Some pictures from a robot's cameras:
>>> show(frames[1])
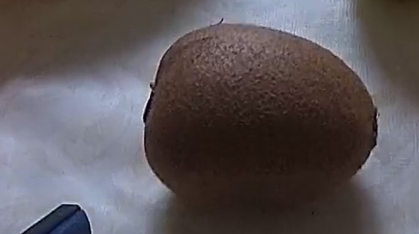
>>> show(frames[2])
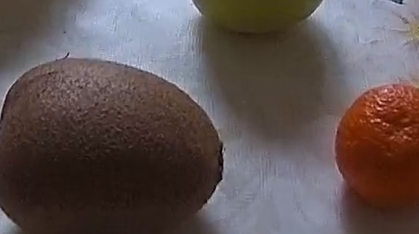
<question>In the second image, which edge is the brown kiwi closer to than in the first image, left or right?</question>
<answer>Left.</answer>
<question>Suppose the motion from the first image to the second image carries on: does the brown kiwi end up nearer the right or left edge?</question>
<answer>Left.</answer>
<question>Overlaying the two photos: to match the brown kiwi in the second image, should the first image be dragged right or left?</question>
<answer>Left.</answer>
